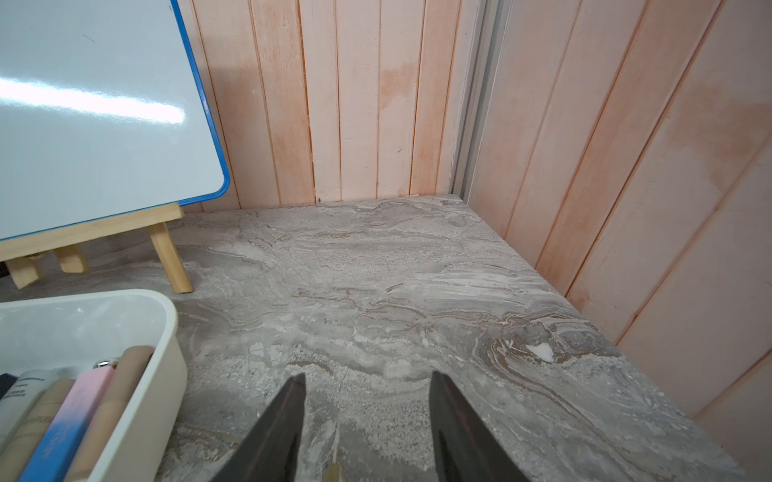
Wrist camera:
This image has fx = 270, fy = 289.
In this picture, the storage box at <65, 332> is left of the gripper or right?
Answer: Confirmed: left.
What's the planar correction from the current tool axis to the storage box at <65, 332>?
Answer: Shift 24.2 cm left and 6.7 cm down.
